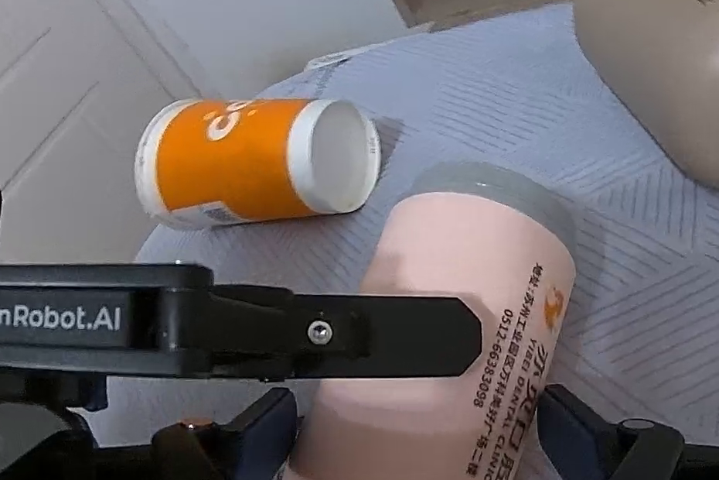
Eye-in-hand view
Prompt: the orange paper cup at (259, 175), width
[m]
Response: 0.068 m.

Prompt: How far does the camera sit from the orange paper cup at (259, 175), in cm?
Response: 28.6 cm.

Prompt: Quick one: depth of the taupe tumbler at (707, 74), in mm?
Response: 160 mm.

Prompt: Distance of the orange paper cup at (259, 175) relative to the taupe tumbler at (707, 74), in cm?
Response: 21.5 cm.

